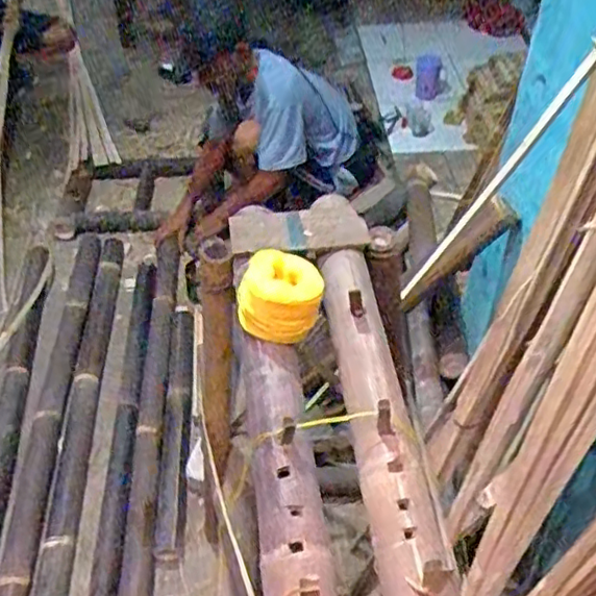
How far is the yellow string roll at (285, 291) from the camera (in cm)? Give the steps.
Edge pixels: (280, 250), (280, 344)
Actual size ~ 11.8 cm
Size in the image = 344 - 250 = 94 px
Focal length ~ 660 px
Depth = focal length * actual size / size in the image = 660 * 11.8 / 94 = 82.9 cm
